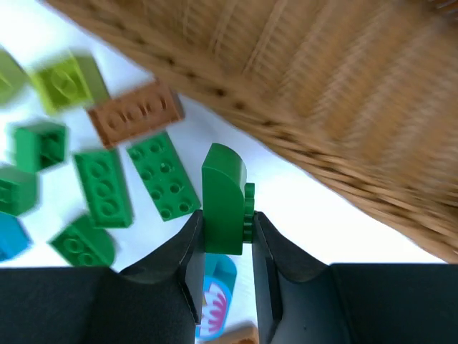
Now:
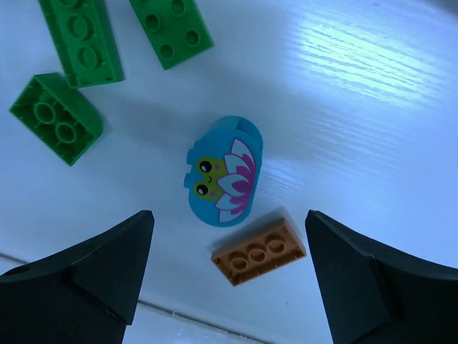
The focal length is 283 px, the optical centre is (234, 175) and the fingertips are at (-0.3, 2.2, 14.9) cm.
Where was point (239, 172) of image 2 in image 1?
[214, 304]
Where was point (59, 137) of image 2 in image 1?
[83, 261]
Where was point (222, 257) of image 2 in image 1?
out of view
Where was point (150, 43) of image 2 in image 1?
[154, 204]
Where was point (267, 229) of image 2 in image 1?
[239, 334]
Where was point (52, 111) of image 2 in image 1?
[78, 245]
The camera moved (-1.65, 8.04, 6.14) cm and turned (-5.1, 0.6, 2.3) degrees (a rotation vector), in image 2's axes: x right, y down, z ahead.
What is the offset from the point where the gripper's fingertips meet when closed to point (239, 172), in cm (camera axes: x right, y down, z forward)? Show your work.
Match in image 1: (214, 304)
Lens distortion: small
Without the rotation = (214, 304) rotated by (5.1, -0.6, -2.3) degrees = (216, 275)
Disparity in y = 275 − 172 = 103 px
Pixels from centre = 275 − 175 = 100 px
Depth = (focal length × move down − pixels from centre × move ahead) / disparity = (283 × 8.04 − 100 × 6.14) / 103 = (2275.32 − 614) / 103 = 1661.32 / 103 = 16.1 cm
Right of the camera = (x − centre x) × depth / focal length = (239 − 234) × 16.1 / 283 = 0.3 cm
Down from the camera = (y − centre y) × depth / focal length = (172 − 175) × 16.1 / 283 = -0.2 cm
Offset = (right, down, depth) − fingertips = (0.3, -0.2, 16.1) − (-0.3, 2.2, 14.9) = (0.6, -2.4, 1.2) cm
Between the fingers? no
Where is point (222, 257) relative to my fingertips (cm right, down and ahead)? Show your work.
Match in image 1: out of view, so can't triangulate
Estimated depth ≈ 21.3 cm
Right of the camera = (x − centre x) × depth / focal length = (222 − 234) × 21.3 / 283 = -0.9 cm
Down from the camera = (y − centre y) × depth / focal length = (257 − 175) × 21.3 / 283 = 6.2 cm
Offset = (right, down, depth) − fingertips = (-0.9, 6.2, 21.3) − (-0.3, 2.2, 14.9) = (-0.6, 4.0, 6.4) cm
Between the fingers? no
